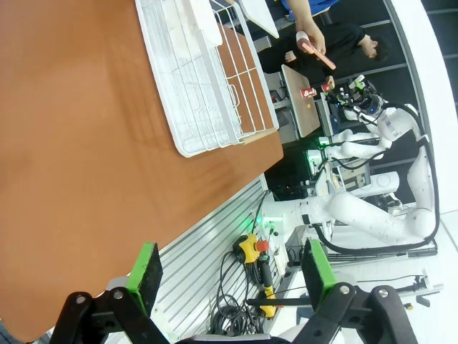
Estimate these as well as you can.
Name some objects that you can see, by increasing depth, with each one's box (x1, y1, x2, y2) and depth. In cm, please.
white wire dish rack: [136, 0, 278, 157], 97.1 cm
red can: [301, 87, 317, 99], 237.4 cm

